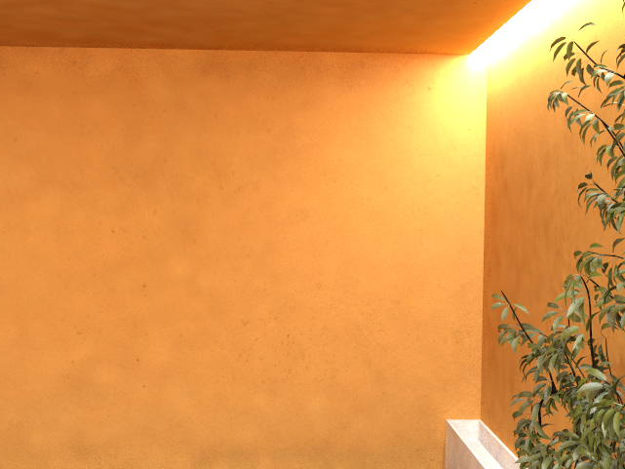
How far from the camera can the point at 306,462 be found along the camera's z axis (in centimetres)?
615

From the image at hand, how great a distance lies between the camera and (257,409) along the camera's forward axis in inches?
241

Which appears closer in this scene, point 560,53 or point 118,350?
point 560,53

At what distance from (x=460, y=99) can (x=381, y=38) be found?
33.5 inches

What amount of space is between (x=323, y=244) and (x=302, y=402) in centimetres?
114

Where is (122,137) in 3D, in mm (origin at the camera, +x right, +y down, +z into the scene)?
(-1325, -672, 6059)

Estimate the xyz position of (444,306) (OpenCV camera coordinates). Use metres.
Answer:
(0.94, 0.52, 6.16)

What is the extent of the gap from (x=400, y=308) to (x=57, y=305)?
2.42 metres

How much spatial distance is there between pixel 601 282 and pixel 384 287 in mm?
2413

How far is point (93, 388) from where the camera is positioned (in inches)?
240

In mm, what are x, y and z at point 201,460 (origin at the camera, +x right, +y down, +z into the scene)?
(-791, 1611, 6121)

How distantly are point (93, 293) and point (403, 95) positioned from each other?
2.59 m

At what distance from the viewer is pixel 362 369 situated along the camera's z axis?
6145 millimetres

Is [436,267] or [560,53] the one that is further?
[436,267]

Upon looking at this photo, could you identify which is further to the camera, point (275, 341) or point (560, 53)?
point (275, 341)

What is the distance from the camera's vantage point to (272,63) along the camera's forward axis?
6.08m

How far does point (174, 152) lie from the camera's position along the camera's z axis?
19.9ft

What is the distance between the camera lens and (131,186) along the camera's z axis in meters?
6.07

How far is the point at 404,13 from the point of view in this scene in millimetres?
4915

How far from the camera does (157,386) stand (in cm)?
610

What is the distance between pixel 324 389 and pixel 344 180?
4.89ft
